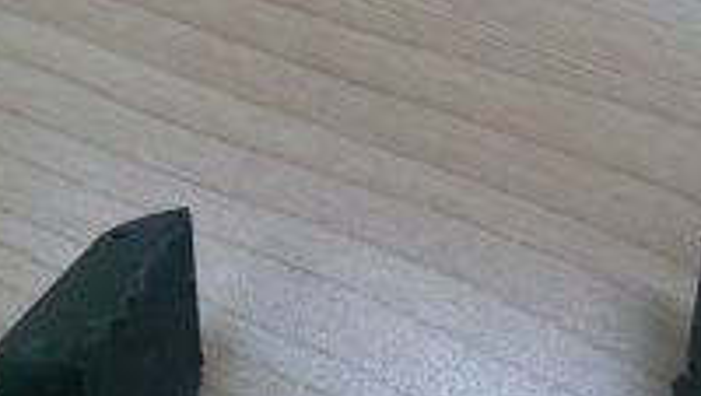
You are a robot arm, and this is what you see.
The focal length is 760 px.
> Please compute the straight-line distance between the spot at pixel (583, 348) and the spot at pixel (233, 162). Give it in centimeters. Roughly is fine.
6 centimeters
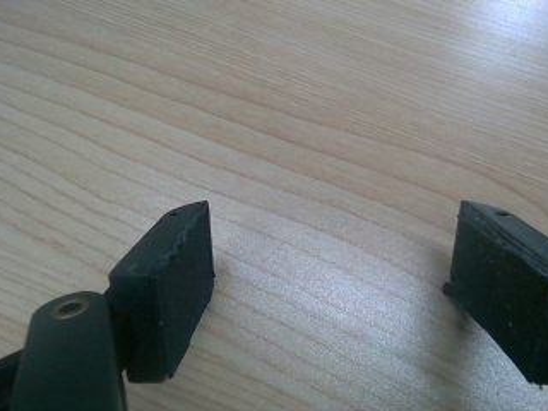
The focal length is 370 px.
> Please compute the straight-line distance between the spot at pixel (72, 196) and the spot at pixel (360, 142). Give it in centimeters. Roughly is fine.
10 centimeters
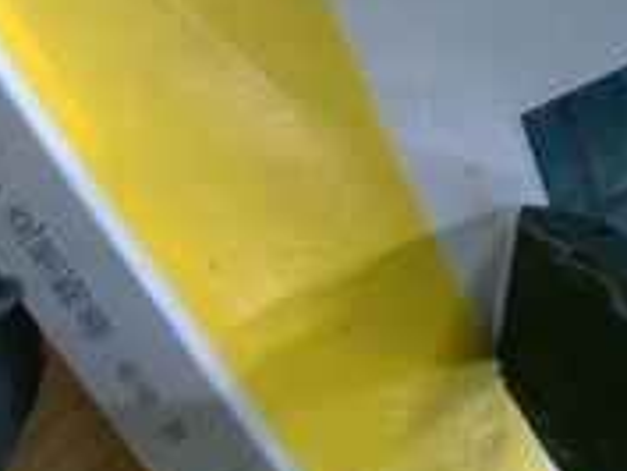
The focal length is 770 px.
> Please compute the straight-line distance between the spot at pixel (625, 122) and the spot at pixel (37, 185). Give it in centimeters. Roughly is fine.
7 centimeters
